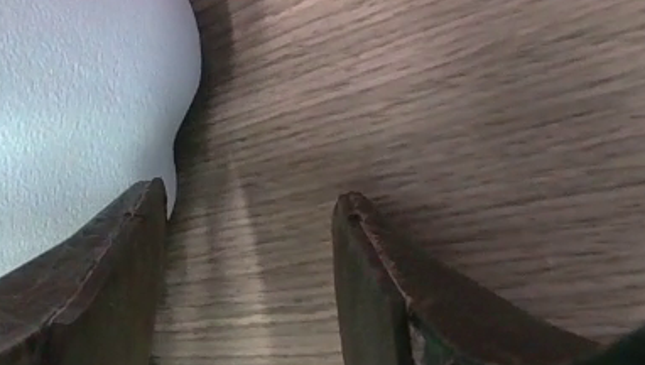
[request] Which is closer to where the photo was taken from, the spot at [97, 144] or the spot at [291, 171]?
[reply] the spot at [97, 144]
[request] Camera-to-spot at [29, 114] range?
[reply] 4.8 inches
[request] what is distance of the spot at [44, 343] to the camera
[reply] 2.8 inches
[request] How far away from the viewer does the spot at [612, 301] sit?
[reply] 4.9 inches
